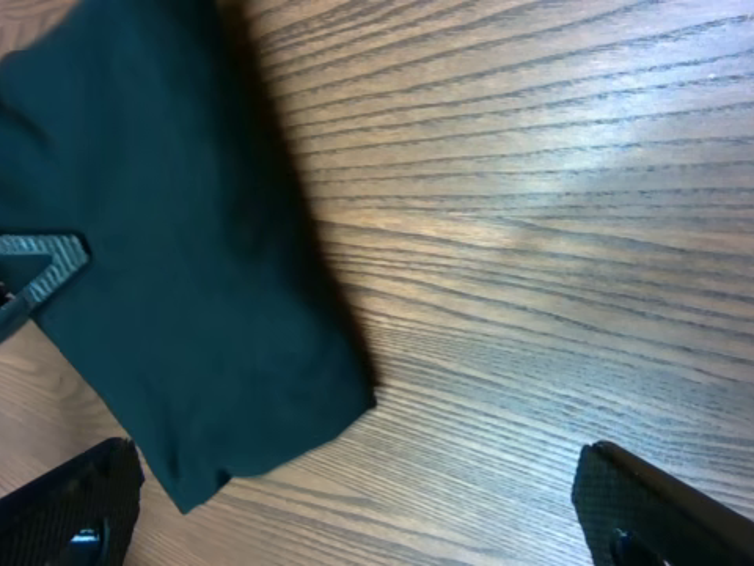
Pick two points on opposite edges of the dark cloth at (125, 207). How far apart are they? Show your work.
True span ≈ 23.8 cm
Edge pixels: (30, 48), (280, 463)
Apparent span = √((280 - 30)² + (463 - 48)²) = 484 px
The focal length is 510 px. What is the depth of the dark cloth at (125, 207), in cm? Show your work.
Distance = focal length · true span / apparent span = 510 · 23.8 / 484 = 25.1 cm
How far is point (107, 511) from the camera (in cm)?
8.3
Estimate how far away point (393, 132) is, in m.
0.227
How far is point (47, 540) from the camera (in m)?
0.068
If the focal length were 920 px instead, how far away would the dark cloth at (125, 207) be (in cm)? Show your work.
Distance = focal length · true span / apparent span = 920 · 23.8 / 484 = 45.2 cm
